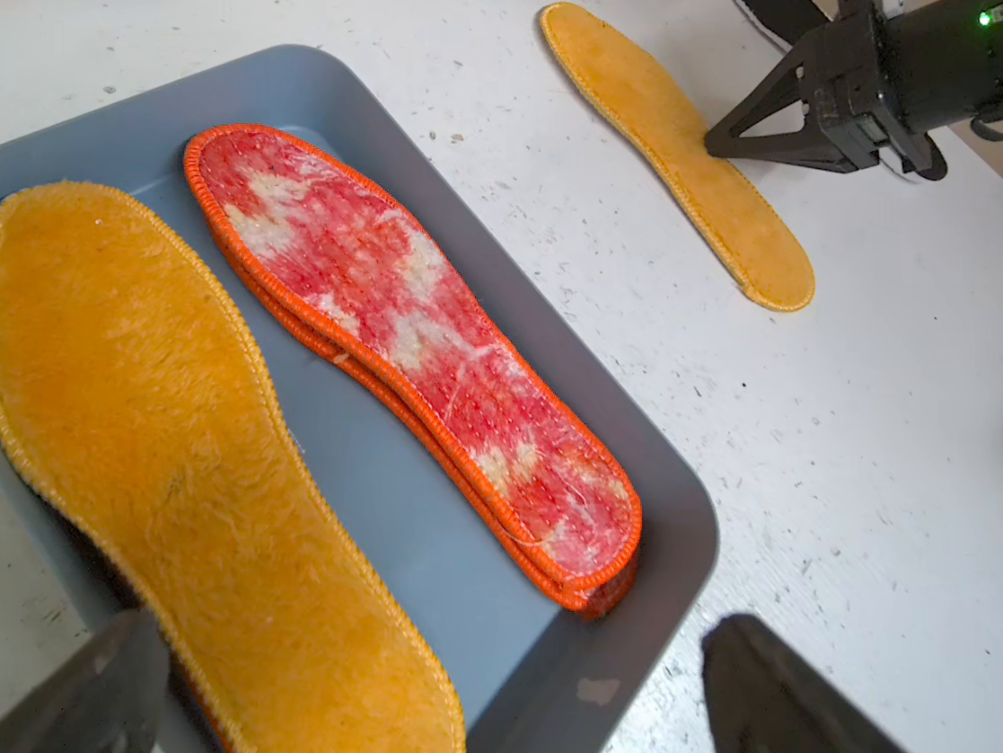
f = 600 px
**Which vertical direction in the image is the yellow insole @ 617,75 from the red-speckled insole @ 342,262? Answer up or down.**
Up.

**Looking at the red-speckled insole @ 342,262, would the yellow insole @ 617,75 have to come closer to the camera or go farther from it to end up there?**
Closer.

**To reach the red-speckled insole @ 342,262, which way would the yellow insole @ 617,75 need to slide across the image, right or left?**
Left.

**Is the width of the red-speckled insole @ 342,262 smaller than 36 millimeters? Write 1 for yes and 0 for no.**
0

